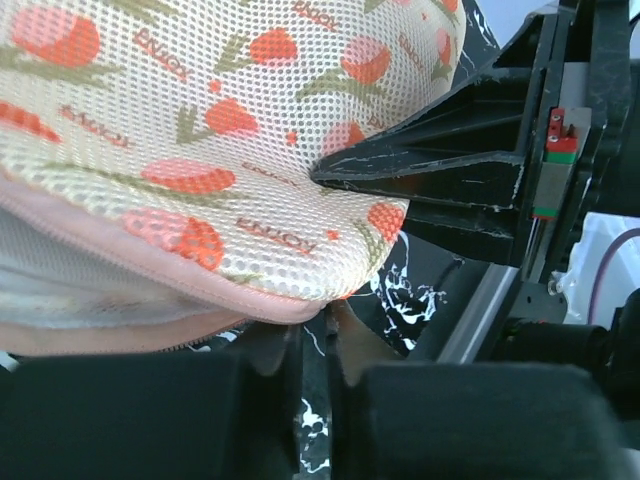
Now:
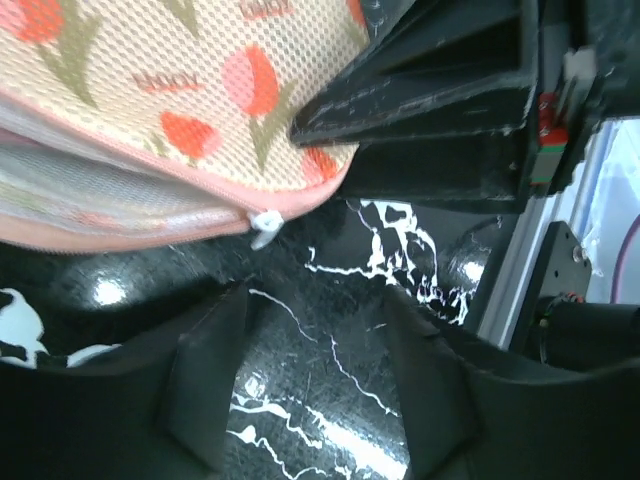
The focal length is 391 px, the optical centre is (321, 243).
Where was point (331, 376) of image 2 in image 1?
hidden
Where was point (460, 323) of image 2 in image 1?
[426, 319]
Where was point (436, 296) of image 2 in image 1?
[404, 287]
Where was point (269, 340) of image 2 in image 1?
hidden
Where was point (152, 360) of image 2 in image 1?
on the gripper
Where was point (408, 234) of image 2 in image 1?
hidden
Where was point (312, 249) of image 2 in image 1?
hidden
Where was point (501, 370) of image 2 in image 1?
on the gripper
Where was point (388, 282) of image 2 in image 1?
hidden
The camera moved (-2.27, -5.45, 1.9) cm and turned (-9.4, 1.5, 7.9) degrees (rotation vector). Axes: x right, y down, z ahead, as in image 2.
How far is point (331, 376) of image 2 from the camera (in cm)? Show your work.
In image 1: hidden, so can't triangulate
Depth ≈ 19.4 cm
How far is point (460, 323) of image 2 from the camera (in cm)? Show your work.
In image 1: (426, 319)
Lens distortion: small
With the camera's turn undone = (426, 319) rotated by (9.4, -1.5, -7.9) degrees = (418, 240)
Disparity in y = 240 − 323 = -83 px
Pixels from centre = 240 − 243 = -3 px
Depth = (focal length × move down − pixels from centre × move ahead) / disparity = (391 × (-5.45) − (-3) × 1.9) / (-83) = (-2130.95 − (-5.7)) / (-83) = -2125.25 / (-83) = 25.6 cm
